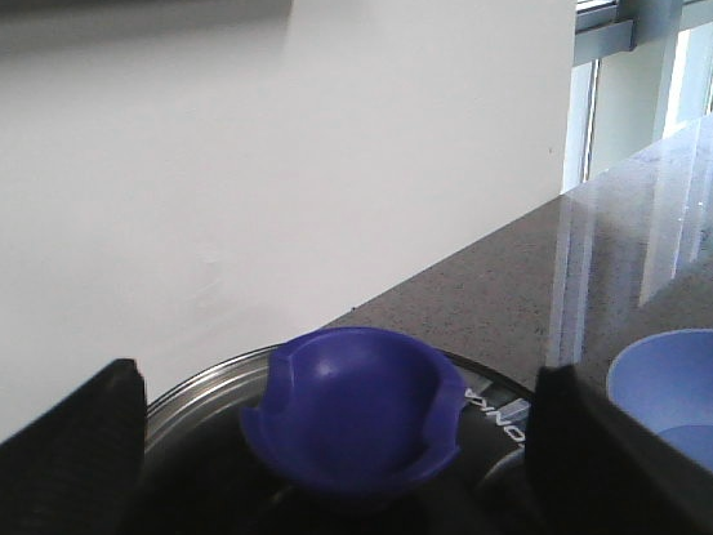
### Is it the point at (602, 34) or the point at (163, 398) that's closer to the camera?
Options: the point at (602, 34) | the point at (163, 398)
the point at (163, 398)

### Distance of the point at (513, 522) from the lens?
Options: 17.4 centimetres | 28.1 centimetres
17.4 centimetres

### If I'm looking through this camera, how far away is the point at (241, 509)?
Options: 20.0 centimetres | 43.7 centimetres
20.0 centimetres

### From the camera, how far is the point at (218, 311)?
Options: 45.8 centimetres | 113.9 centimetres | 29.0 centimetres | 72.2 centimetres
45.8 centimetres

### Is distance camera to the point at (165, 333) smaller than 30 centimetres?
Options: Yes | No
No

### Range to the point at (241, 524)?
Options: 19.5 centimetres | 9.1 centimetres
19.5 centimetres

